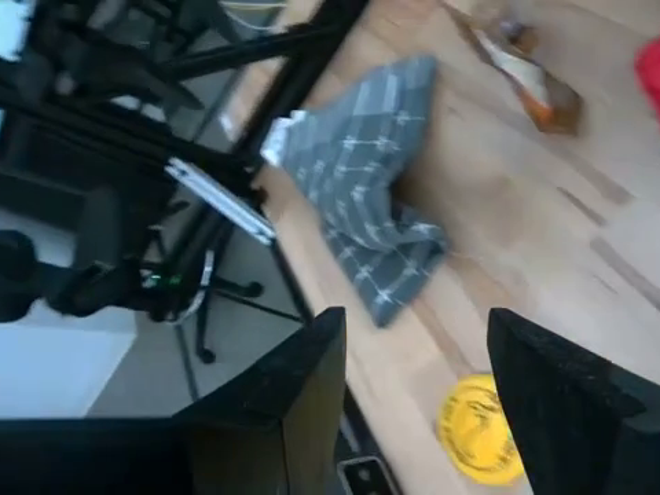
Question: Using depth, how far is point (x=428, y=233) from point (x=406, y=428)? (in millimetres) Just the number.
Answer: 158

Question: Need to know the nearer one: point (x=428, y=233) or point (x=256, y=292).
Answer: point (x=428, y=233)

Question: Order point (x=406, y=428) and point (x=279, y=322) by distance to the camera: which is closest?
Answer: point (x=406, y=428)

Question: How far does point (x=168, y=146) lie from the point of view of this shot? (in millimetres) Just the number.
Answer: 556

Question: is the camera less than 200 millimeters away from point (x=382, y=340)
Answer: No.

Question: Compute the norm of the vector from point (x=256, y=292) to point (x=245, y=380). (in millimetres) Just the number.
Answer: 1857

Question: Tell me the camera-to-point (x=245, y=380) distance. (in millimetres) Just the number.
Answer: 70

